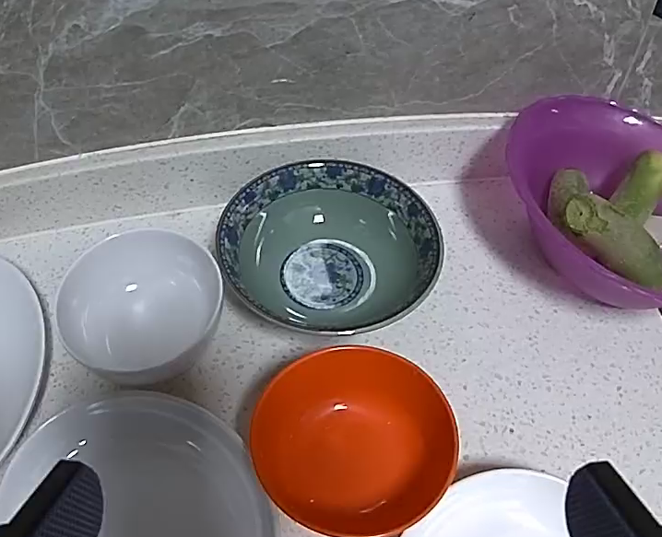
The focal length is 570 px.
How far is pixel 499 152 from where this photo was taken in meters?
0.463

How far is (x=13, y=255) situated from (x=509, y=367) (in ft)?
1.277

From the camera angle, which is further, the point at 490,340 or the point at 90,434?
the point at 490,340

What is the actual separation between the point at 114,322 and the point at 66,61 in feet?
0.601

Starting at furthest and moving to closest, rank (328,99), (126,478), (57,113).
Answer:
(328,99) > (57,113) > (126,478)

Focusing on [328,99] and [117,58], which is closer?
[117,58]

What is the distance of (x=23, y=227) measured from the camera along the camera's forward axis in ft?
1.340

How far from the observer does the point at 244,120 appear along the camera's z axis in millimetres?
403

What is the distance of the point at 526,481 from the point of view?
12.22 inches

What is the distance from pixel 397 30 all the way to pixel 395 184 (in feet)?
0.365

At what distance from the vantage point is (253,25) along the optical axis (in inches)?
13.35

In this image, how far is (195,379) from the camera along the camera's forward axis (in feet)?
1.142

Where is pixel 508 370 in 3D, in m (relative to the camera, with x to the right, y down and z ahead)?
(0.120, 0.068, 0.361)

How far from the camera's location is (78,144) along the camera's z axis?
0.378 meters

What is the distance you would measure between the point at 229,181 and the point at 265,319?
136 mm

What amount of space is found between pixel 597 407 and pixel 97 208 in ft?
1.309

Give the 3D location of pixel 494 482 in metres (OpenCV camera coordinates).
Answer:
(0.099, 0.127, 0.309)

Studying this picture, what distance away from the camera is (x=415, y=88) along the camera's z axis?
41.3 cm

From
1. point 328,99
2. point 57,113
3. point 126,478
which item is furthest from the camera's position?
point 328,99

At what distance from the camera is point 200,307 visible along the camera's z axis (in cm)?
37.3

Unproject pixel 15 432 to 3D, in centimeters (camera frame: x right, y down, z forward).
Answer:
(-20.3, 10.4, 30.8)

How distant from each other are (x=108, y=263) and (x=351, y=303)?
0.174 m

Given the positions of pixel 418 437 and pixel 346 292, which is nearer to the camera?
pixel 418 437
